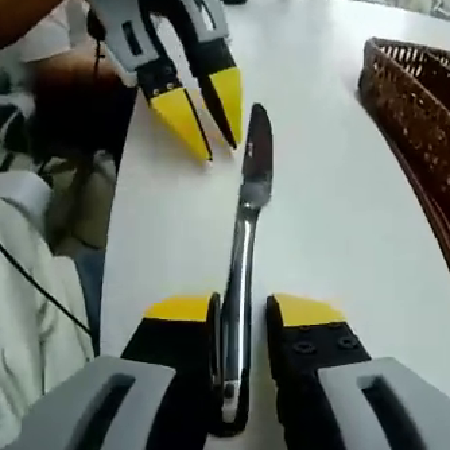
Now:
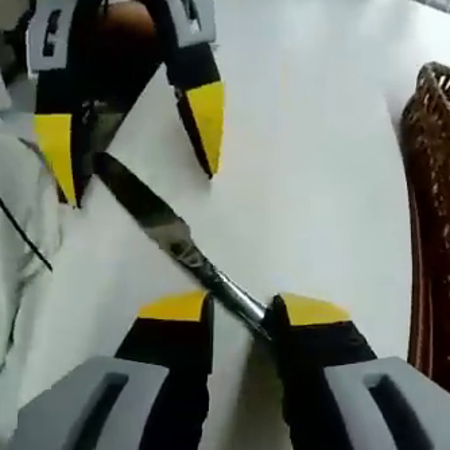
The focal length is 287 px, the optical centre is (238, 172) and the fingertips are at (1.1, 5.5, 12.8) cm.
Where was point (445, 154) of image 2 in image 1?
[405, 100]
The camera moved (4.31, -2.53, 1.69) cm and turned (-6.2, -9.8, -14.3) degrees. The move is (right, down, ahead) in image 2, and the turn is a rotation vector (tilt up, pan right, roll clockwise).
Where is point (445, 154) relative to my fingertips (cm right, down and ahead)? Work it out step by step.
In image 1: (405, 100)
Lens distortion: noticeable, but triangulation still works here
With the camera's turn undone = (405, 100) rotated by (6.2, 9.8, 14.3) degrees = (504, 112)
Shift in x = 504 - 445 = 59 px
Pixels from centre = 504 - 238 = 266 px
Depth = (focal length * move right - pixels from centre * move ahead) / shift = (287 * 4.31 - 266 * 1.69) / 59 = (1236.97 - 449.54) / 59 = 787.43 / 59 = 13.3 cm
Right of the camera ≈ 11.8 cm
Down from the camera ≈ -1.0 cm
Offset = (right, down, depth) - fingertips = (11.8, -1.0, 13.3) - (1.1, 5.5, 12.8) = (10.7, -6.5, 0.5) cm
Between the fingers? no
